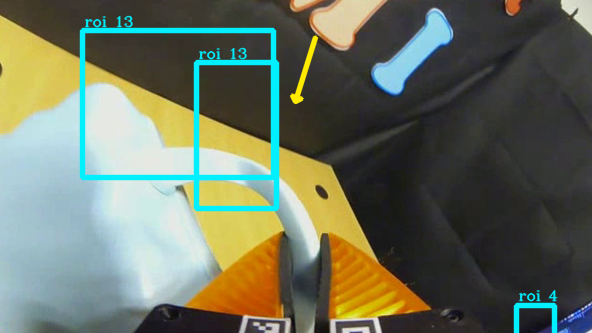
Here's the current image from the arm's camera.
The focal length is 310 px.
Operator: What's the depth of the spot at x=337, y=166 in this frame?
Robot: 105.9 cm
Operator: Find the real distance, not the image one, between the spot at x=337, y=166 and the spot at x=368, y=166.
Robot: 10.6 cm
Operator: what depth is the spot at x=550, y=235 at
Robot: 86.1 cm
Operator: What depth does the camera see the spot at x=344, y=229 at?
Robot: 85.2 cm
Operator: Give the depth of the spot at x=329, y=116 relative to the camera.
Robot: 83.3 cm
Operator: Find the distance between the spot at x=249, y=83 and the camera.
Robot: 65.0 cm
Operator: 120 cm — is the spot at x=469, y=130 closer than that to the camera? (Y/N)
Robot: Y
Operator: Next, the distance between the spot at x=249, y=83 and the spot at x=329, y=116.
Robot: 27.5 cm
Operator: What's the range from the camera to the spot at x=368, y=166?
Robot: 103.4 cm
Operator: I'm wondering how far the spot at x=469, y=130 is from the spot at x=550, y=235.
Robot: 63.0 cm
